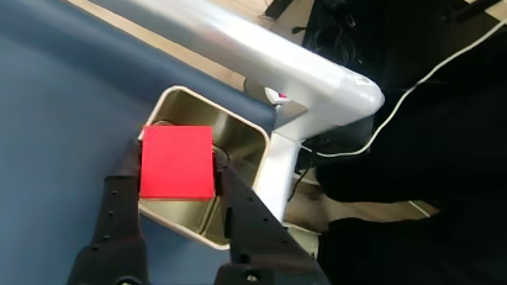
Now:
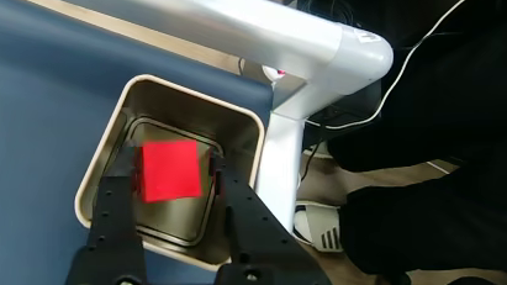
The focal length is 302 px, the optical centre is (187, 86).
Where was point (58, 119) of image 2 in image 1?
[81, 111]
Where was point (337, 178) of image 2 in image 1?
[321, 205]
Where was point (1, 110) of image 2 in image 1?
[33, 96]
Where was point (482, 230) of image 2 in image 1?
[452, 271]
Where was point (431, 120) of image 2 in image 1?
[416, 161]
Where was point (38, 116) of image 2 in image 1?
[64, 106]
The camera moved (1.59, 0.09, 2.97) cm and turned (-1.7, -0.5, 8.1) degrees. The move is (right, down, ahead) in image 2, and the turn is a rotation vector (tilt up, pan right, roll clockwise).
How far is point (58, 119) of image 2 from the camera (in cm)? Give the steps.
Match in image 1: (81, 111)
Lens distortion: small
With the camera's turn undone = (81, 111) rotated by (1.7, 0.5, -8.1) degrees = (88, 116)
Shift in x = 88 − 58 = 30 px
Pixels from centre = 88 − 187 = -99 px
Depth = (focal length × move right − pixels from centre × move ahead) ÷ shift = (302 × 1.59 − (-99) × 2.97) ÷ 30 = (480.18 − (-294.03)) ÷ 30 = 774.21 ÷ 30 = 25.8 cm
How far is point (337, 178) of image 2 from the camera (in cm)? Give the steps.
Match in image 1: (321, 205)
Lens distortion: small
With the camera's turn undone = (321, 205) rotated by (1.7, 0.5, -8.1) degrees = (338, 175)
Shift in y = 175 − 178 = -3 px, too small to triangulate
Depth ≈ 96.8 cm
